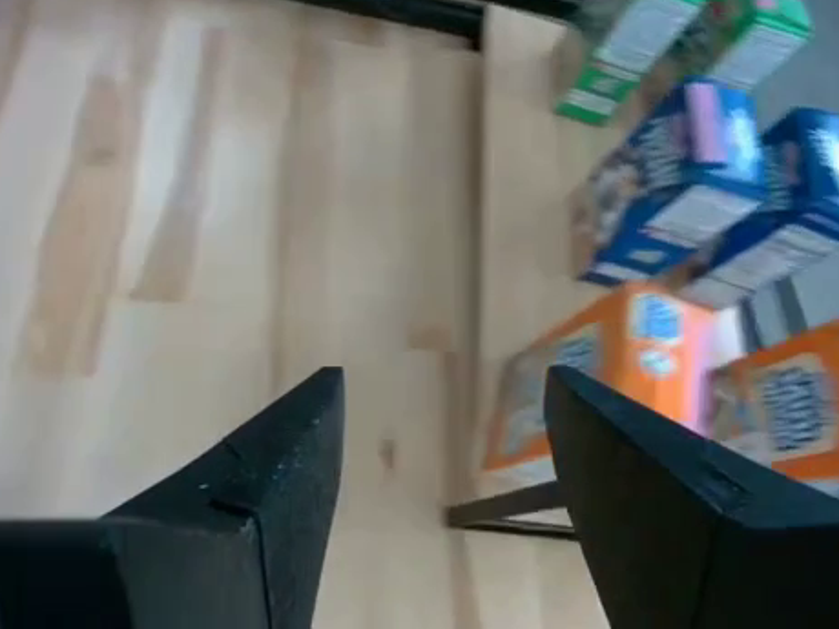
Since the orange box near [830, 409] won't move, the blue cereal box near [672, 188] must go to the right in the image to meet it.
Carrying the pink strip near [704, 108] to the orange box near [830, 409] means a horizontal move to the right in the frame.
the on-screen vertical direction for getting the orange box near [830, 409] to the pink strip is up
Vertical direction in the photo, the orange box near [830, 409] to the blue cereal box near [672, 188]: up.
